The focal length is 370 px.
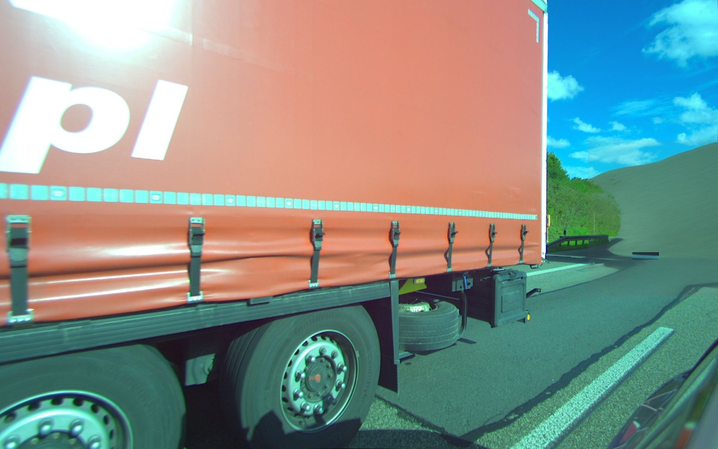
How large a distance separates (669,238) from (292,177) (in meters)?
14.8

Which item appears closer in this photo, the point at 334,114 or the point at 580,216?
the point at 334,114

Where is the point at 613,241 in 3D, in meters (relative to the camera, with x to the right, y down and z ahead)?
(9.52, 0.76, 13.61)

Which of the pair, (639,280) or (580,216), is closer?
(639,280)

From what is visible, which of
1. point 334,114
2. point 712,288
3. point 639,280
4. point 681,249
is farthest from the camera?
point 681,249

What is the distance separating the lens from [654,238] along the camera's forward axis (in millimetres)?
12658

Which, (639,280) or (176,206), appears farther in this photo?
(639,280)

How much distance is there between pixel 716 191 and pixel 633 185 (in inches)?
173

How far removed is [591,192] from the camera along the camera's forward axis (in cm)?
5024

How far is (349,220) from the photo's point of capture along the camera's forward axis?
9.51 ft

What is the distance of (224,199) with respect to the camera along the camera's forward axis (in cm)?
222

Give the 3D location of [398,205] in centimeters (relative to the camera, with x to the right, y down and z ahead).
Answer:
(34, -11, 289)

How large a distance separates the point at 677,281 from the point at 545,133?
8318 millimetres

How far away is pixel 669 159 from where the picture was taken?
12.7m

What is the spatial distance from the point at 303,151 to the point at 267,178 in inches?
17.1

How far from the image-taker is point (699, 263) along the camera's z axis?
41.2ft

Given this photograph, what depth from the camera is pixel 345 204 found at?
2.88 m

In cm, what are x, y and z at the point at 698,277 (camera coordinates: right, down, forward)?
(949, 152, 1024)

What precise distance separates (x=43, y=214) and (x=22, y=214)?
68 millimetres

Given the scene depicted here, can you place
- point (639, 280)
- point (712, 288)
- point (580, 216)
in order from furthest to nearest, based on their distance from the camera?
1. point (580, 216)
2. point (639, 280)
3. point (712, 288)

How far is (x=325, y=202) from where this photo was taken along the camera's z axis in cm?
273

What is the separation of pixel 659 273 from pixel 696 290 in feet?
10.1

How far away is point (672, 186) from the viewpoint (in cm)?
1391
